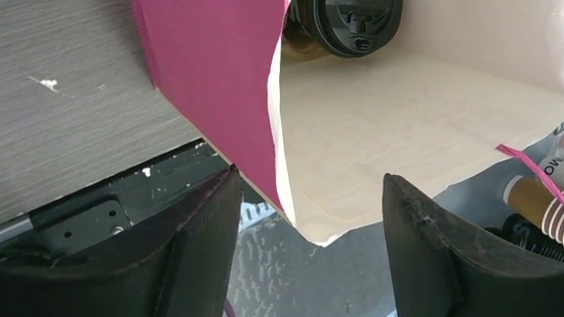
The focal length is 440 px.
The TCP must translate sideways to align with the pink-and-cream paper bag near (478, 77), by 12.4 cm to the right.
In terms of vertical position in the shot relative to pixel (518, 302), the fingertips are further up.
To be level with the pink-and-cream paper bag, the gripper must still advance 15.5 cm.
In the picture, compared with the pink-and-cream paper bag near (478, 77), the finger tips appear lower.
